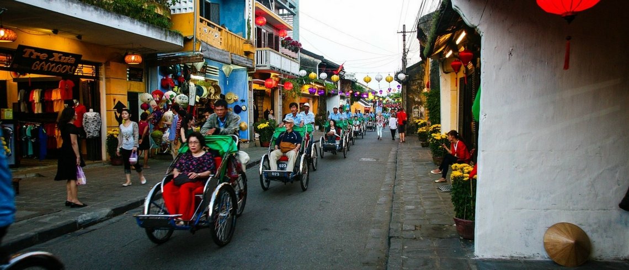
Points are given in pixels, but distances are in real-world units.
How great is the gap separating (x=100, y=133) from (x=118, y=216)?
5988mm

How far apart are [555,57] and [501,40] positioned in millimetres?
528

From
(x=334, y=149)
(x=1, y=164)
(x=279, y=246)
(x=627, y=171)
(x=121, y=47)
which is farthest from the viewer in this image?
(x=334, y=149)

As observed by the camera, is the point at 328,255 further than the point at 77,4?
No

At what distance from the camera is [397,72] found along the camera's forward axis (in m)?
27.1

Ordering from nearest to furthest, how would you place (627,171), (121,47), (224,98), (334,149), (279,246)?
(627,171) < (279,246) < (121,47) < (334,149) < (224,98)

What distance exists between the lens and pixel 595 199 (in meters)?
4.10

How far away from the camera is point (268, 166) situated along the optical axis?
327 inches

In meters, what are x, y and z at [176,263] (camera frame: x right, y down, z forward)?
(-1.47, 1.36, 4.51)

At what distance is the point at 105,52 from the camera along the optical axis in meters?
11.7

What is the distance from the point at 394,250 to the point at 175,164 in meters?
2.88

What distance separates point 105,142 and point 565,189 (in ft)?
37.1

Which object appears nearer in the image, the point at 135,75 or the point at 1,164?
the point at 1,164

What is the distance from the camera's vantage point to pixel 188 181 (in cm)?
491

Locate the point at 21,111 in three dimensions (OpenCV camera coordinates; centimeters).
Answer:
(-837, -66, 1216)

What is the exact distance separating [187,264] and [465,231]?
3.15 meters

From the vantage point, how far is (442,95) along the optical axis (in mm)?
13211

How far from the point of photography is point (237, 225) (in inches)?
239

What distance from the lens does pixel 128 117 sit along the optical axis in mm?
8586

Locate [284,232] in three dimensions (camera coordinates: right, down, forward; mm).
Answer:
(-400, 1292, 5656)

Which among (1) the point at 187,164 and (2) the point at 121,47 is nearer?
(1) the point at 187,164

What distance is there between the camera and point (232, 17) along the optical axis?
1891 cm

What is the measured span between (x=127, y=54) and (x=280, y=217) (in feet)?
26.8
